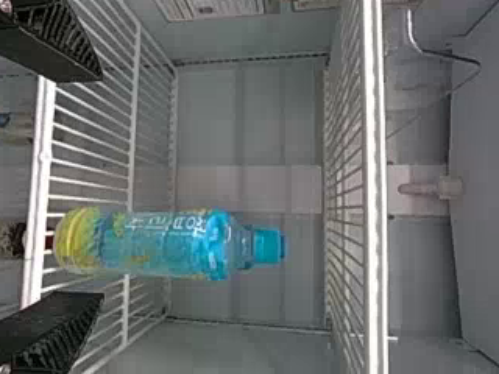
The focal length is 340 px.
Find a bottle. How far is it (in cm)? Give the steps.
Location: (194, 245)
Opposite edges: (55, 242), (284, 245)
Apparent size = √((284 − 55)² + (245 − 242)²) = 229 px
Physical size ≈ 20.8 cm
Depth = focal length × physical size / apparent size = 340 × 20.8 / 229 = 30.9 cm
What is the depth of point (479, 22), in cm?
46.9
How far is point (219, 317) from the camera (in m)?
0.598
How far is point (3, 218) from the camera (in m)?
0.529
